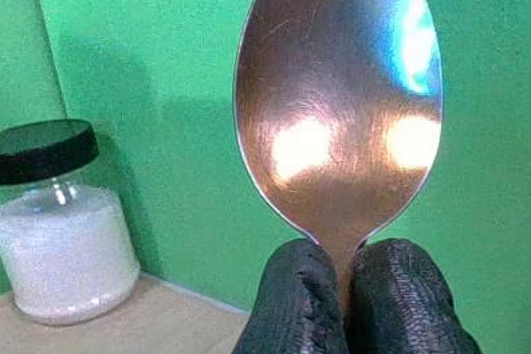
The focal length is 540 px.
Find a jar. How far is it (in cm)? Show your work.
Pixel: (55, 221)
Endpoints: (21, 126), (91, 316)
Size in the image = sqrt((91 - 21)**2 + (316 - 126)**2) = 202 px
Real size ~ 17.1 cm
Distance = focal length * real size / size in the image = 540 * 17.1 / 202 = 45.7 cm
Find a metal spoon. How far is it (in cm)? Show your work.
Pixel: (338, 70)
Endpoints: (235, 103), (441, 103)
Size in the image = 441 - 235 = 206 px
Real size ~ 4.2 cm
Distance = focal length * real size / size in the image = 540 * 4.2 / 206 = 11.0 cm
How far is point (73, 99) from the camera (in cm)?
49.4
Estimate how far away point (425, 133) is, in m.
0.111
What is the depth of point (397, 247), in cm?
9.0
